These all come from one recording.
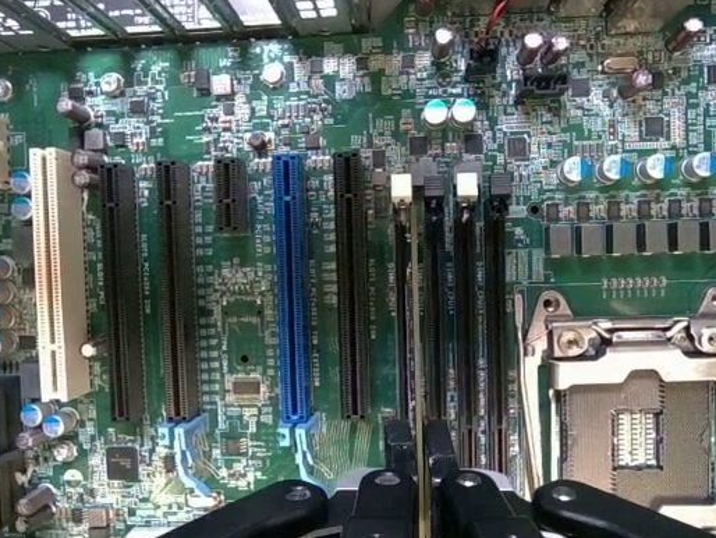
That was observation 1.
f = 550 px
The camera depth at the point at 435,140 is 0.19 m.
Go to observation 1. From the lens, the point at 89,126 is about 0.20 m away.
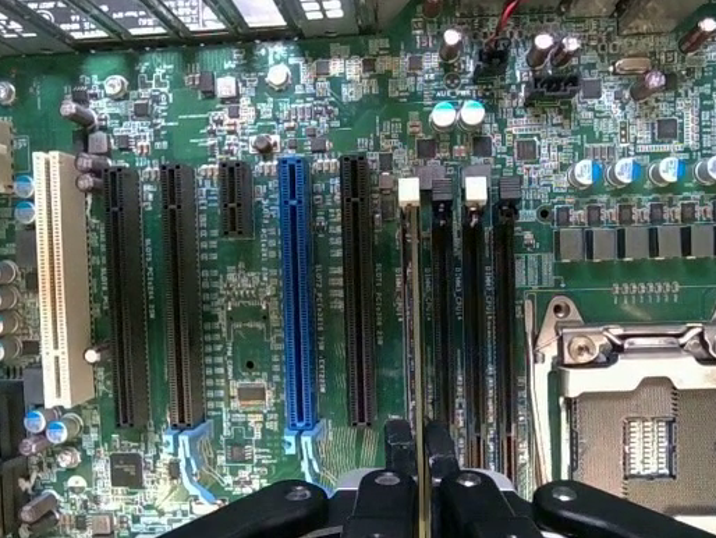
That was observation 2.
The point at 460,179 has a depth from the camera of 0.18 m.
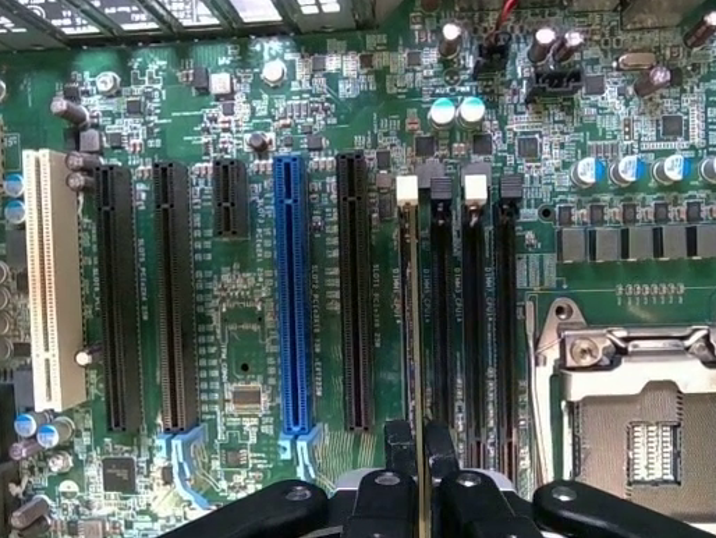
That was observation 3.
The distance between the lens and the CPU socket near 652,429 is 0.17 m.
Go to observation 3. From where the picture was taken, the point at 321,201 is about 0.19 m away.
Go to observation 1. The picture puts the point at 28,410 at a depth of 0.19 m.
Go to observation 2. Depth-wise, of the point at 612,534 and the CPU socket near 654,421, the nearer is the point at 612,534.
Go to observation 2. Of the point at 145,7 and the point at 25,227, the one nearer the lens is the point at 145,7.
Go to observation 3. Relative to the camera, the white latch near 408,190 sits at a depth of 0.16 m.
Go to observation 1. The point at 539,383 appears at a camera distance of 0.18 m.
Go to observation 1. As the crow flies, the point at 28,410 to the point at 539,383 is 0.18 m.
